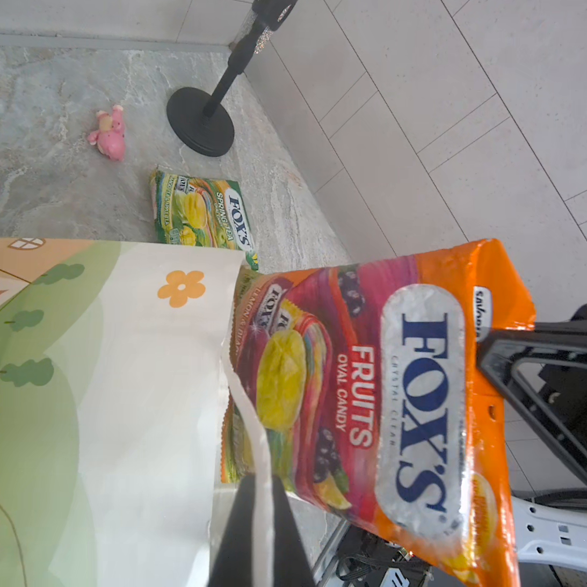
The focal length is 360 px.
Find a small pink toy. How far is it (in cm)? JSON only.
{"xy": [108, 138], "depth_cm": 45.3}
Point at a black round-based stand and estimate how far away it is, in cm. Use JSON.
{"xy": [205, 131], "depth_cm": 57.5}
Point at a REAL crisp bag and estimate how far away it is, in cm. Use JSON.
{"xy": [380, 411], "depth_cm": 16.4}
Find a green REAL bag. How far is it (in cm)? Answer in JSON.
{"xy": [197, 205], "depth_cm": 48.7}
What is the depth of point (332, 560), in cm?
45.2
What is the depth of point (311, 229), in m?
0.665
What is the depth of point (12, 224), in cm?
37.8
